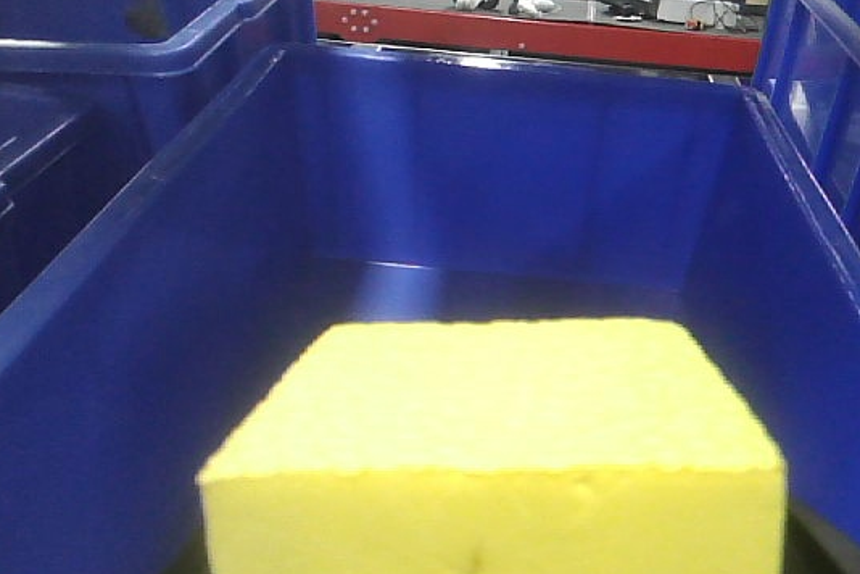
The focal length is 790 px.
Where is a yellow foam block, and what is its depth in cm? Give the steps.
Position in the image: (492, 534)
Edge pixels: (208, 533), (780, 533)
Apparent size = 780 - 208 = 572 px
Real size: about 5.4 cm
Distance = focal length * real size / apparent size = 790 * 5.4 / 572 = 7.5 cm
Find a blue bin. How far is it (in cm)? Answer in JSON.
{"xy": [857, 45], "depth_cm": 65.3}
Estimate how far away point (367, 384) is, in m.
0.088
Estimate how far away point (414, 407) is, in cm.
8.2
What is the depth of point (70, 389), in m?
0.311
